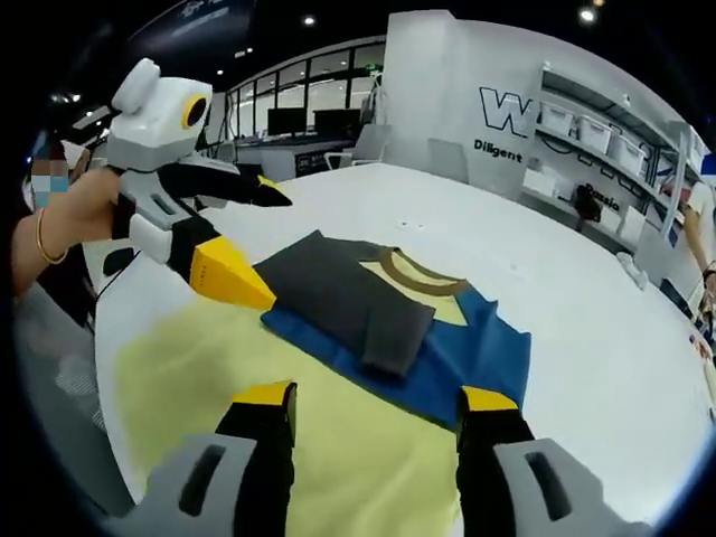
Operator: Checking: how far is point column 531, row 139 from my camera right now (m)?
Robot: 1.24 m
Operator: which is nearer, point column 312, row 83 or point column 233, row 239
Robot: Point column 233, row 239
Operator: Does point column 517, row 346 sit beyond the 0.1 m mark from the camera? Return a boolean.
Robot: True
